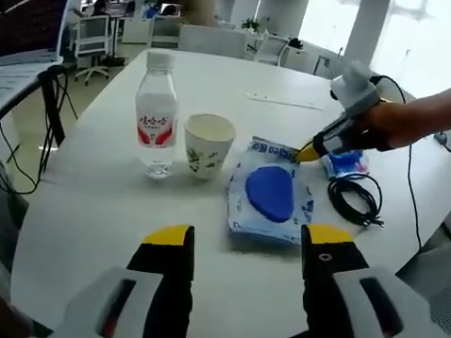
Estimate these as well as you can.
**Question:** False or true: the small blue packet at pixel (264, 153) is not smaller than the paper cup in real life?
**Answer:** true

**Question:** Suppose a life-size photo of the paper cup is scaled to the real-world size of the small blue packet at pixel (264, 153). Does it get enlarged?
**Answer:** yes

